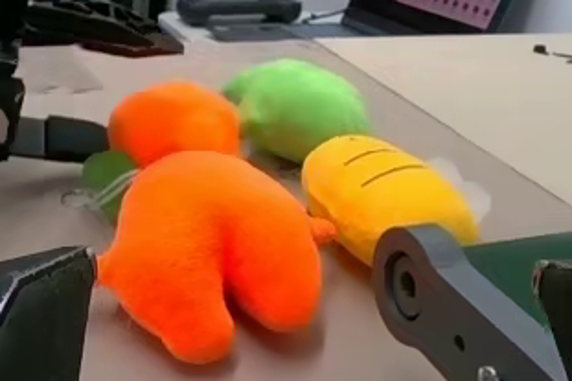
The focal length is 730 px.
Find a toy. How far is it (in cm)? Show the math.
Location: (208, 229)
Opposite edges: (126, 189), (299, 327)
Apparent size = sqrt((299 - 126)^2 + (327 - 189)^2) = 221 px
True size: about 9.5 cm
Distance = focal length * true size / apparent size = 730 * 9.5 / 221 = 31.4 cm
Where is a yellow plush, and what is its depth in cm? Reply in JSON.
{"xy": [366, 184], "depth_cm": 34.3}
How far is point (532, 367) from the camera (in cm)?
19.8
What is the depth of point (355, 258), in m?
0.36
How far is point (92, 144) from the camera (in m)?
0.40
